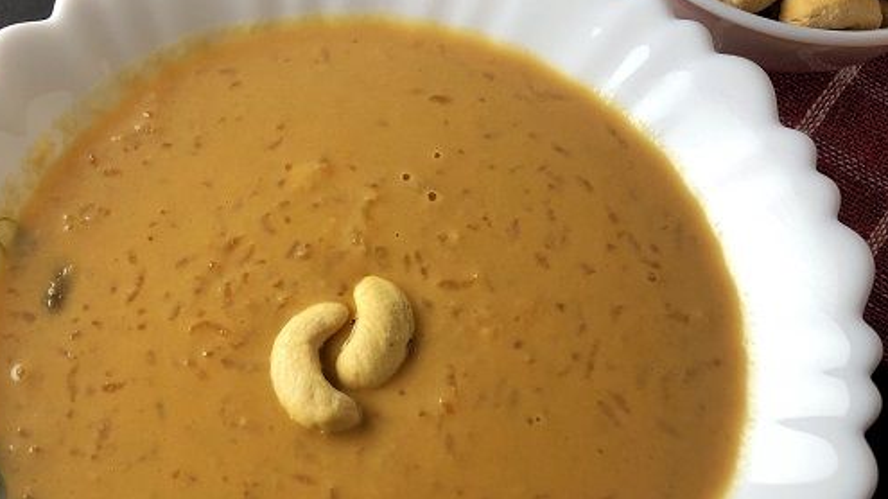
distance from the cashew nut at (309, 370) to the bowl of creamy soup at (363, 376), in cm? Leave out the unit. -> 1.1
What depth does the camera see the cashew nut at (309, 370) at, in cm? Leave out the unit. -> 35.8
